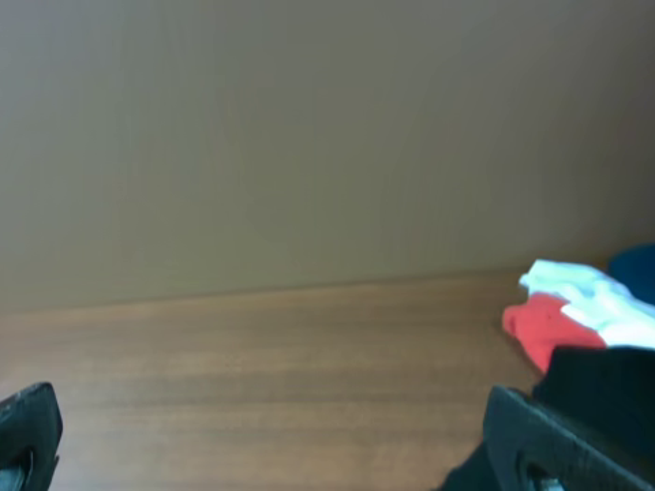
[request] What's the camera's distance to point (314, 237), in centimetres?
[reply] 64.3
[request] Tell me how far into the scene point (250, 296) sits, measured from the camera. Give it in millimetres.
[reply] 682
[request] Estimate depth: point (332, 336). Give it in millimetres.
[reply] 572
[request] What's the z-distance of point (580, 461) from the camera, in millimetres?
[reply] 71
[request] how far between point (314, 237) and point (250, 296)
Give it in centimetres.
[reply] 14.1
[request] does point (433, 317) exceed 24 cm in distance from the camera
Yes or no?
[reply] Yes
